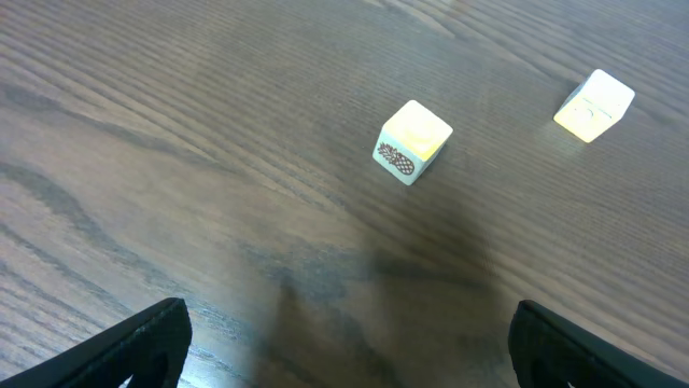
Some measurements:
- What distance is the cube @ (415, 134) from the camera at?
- 7.2 inches
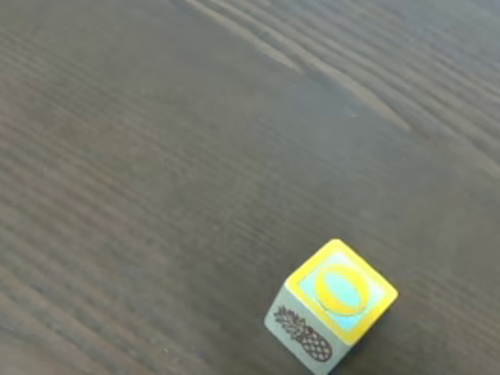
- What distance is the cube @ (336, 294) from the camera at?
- 7.8 inches
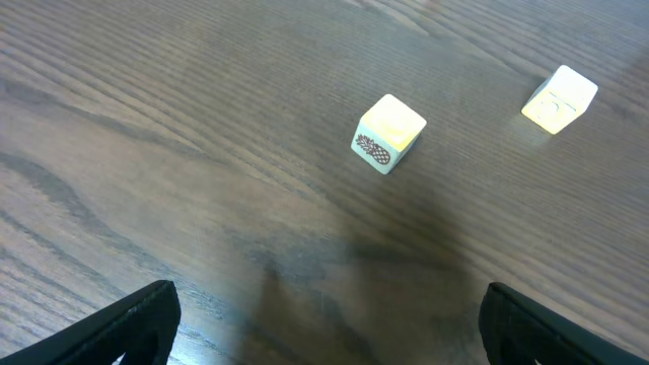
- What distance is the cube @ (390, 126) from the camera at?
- 7.2 inches
